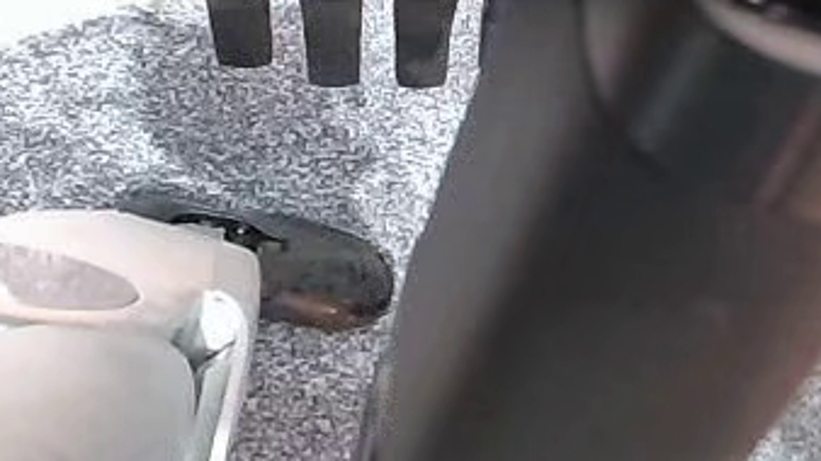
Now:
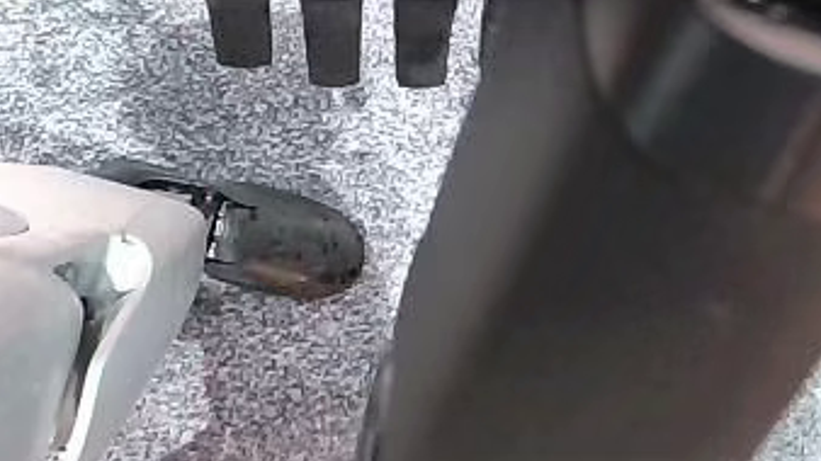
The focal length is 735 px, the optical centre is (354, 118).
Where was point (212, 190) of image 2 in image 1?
[243, 222]
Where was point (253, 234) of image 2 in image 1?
[284, 266]
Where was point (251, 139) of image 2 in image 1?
[280, 169]
